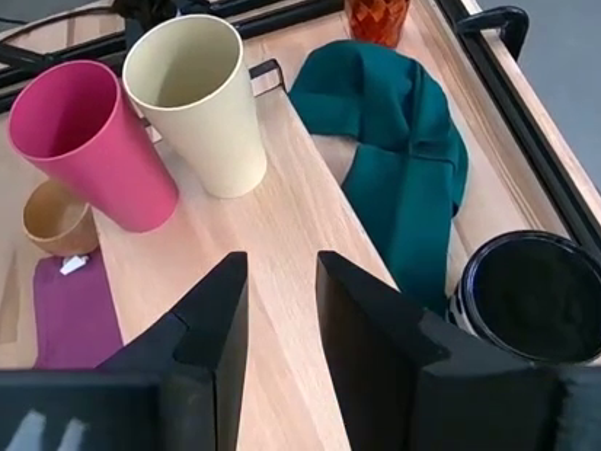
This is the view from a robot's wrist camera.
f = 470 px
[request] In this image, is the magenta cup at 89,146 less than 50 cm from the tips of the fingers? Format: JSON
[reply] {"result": true}
